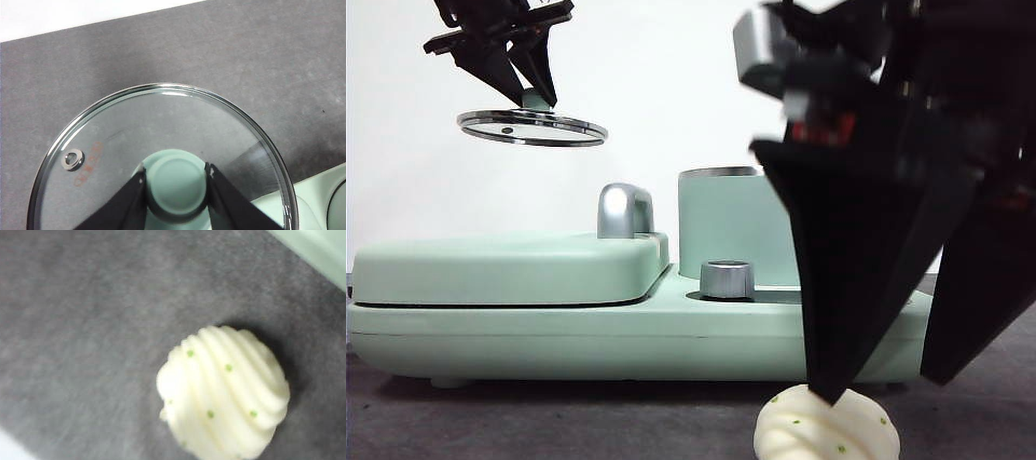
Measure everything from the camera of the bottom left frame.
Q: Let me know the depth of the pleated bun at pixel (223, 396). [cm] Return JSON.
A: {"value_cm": 13.2}
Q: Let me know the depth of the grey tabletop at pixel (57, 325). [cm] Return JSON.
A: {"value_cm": 16.8}
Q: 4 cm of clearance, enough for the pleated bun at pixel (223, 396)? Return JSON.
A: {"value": false}
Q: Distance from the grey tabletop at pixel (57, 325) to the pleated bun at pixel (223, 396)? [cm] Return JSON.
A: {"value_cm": 9.3}
